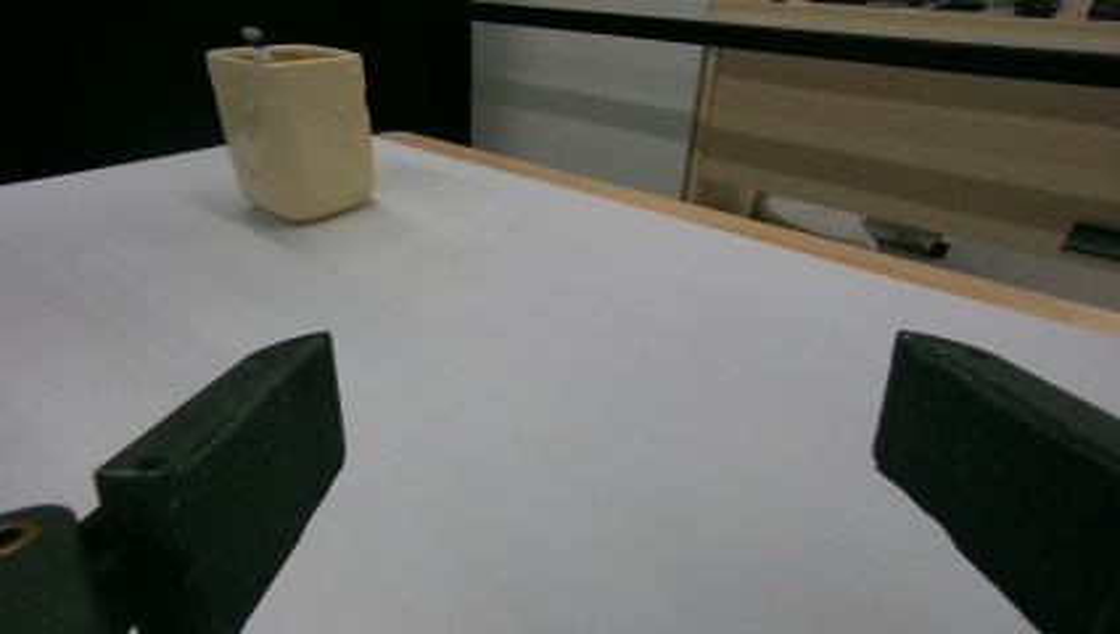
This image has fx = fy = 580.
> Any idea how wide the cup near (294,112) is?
Roughly 10.0 cm.
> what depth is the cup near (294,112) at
Roughly 37.5 cm.
